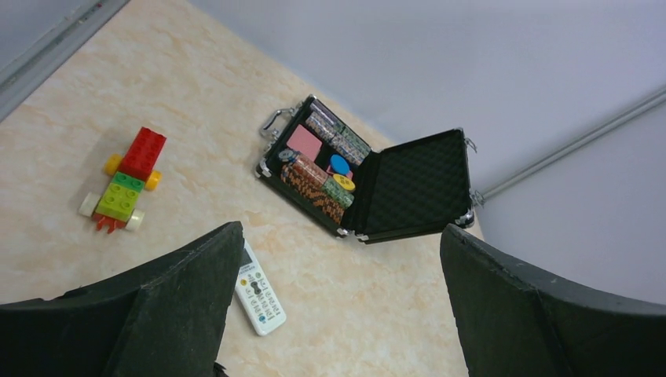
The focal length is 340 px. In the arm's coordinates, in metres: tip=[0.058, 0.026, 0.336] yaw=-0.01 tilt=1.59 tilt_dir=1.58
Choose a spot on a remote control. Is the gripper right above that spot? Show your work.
Remote control: pixel (255, 292)
Where the gripper would land: (136, 376)
Offset right in the image ≈ 0.103 m
Offset up in the image ≈ 0.113 m
Image right, in the arm's axes = (cos(yaw), sin(yaw)) = (cos(-0.01), sin(-0.01)) = (1.000, -0.010)
Image up, in the arm's axes = (-sin(yaw), cos(yaw)) = (0.010, 1.000)
Move = offset right × image right + offset up × image up = 0.103 × (1.000, -0.010) + 0.113 × (0.010, 1.000) = (0.104, 0.112) m
Goal = tip + move = (0.058, 0.026) + (0.104, 0.112) = (0.162, 0.138) m
Length of the move = √(0.104² + 0.112²) = 0.153 m
Lined up (within 0.02 m)? 0.153 ≥ 0.02, so no
